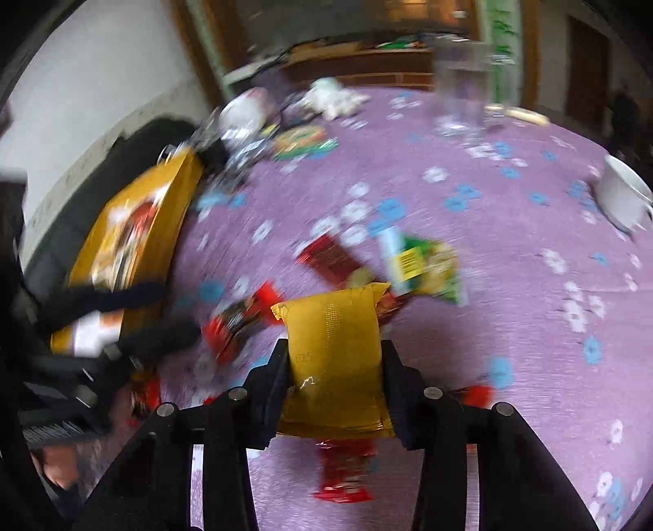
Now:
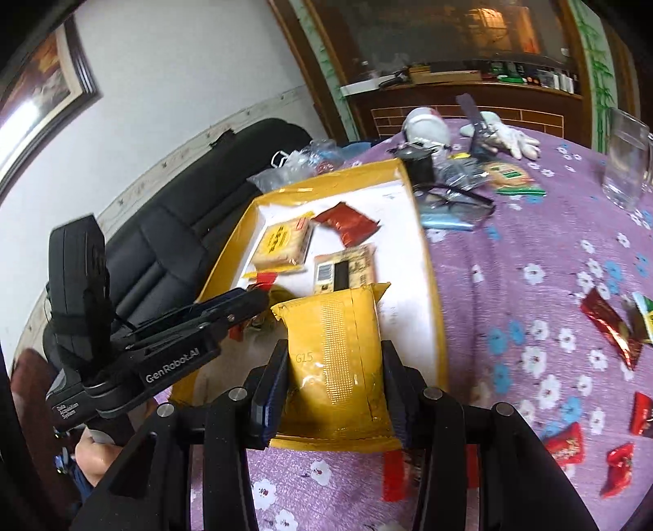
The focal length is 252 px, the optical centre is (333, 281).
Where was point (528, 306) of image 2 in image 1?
[240, 264]
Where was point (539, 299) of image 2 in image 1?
[254, 255]
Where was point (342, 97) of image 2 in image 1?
[227, 85]
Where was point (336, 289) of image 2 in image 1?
[118, 273]
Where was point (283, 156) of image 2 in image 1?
[170, 152]
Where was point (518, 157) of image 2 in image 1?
[332, 118]
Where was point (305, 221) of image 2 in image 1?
[126, 221]
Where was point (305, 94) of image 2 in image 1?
[196, 85]
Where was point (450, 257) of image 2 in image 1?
[202, 231]
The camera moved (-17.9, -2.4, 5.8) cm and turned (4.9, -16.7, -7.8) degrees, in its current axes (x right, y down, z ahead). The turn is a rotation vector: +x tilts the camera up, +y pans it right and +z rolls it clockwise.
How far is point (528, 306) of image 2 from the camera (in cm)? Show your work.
In image 1: (240, 264)
Lens distortion: too large to triangulate
Estimated depth: about 16.3 cm
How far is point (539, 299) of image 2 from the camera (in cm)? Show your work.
In image 1: (254, 255)
Lens distortion: too large to triangulate
Estimated depth: about 16.1 cm
